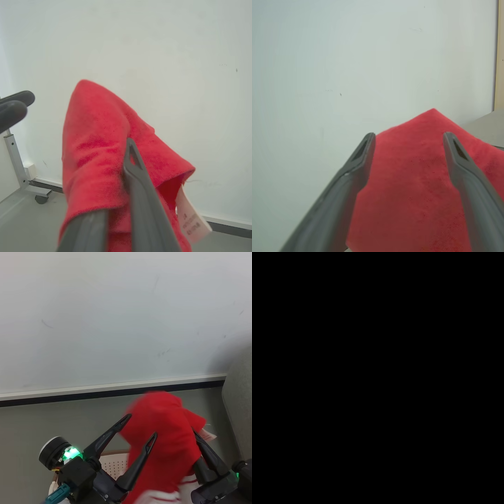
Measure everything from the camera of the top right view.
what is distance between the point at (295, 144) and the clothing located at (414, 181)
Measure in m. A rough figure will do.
About 0.47 m apart.
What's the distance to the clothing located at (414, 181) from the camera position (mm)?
Depth: 136 mm.
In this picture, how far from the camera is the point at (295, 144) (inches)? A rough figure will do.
Somewhere near 21 in.
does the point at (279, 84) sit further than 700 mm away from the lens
No
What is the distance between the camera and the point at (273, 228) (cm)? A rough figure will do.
Approximately 52 cm.
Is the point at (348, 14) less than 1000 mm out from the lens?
Yes
